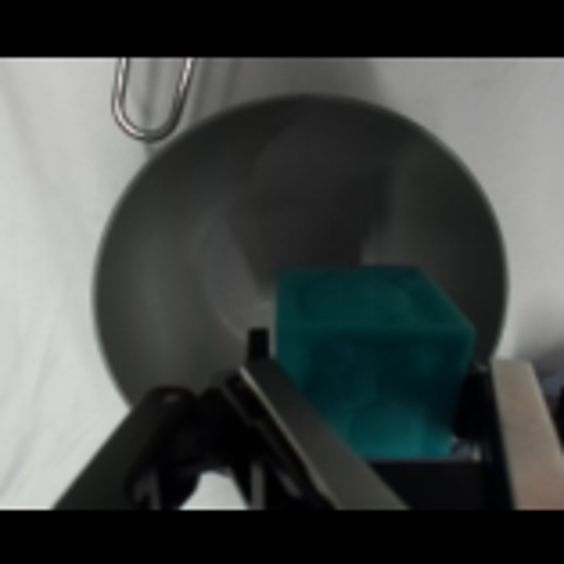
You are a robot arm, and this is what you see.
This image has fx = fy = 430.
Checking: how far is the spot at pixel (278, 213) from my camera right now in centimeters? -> It's roughly 22.8 cm from the lens.
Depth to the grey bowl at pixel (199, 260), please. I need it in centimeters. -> Looks like 22.9 cm.
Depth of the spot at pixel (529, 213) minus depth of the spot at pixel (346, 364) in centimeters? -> About 11.7 cm further away.
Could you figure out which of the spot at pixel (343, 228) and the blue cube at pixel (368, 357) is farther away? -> The spot at pixel (343, 228) lies farther out.
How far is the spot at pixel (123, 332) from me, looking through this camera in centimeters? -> Around 19.3 cm.
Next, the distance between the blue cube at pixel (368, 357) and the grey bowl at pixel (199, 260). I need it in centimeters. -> I get 13.3 cm.
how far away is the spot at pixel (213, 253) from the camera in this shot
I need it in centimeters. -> 23.0 cm from the camera.
